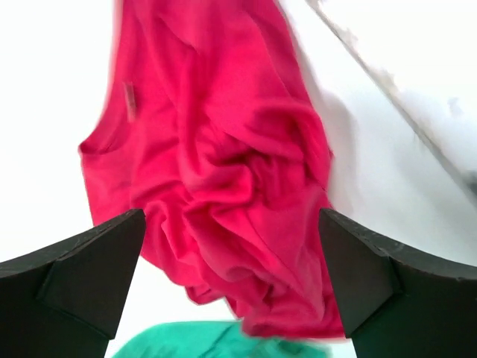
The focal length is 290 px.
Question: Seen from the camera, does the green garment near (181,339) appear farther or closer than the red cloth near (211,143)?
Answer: Farther

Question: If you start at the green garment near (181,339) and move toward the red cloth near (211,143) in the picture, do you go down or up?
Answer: Up

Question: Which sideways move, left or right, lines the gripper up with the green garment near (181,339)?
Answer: Left

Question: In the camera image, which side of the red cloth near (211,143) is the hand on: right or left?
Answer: Right

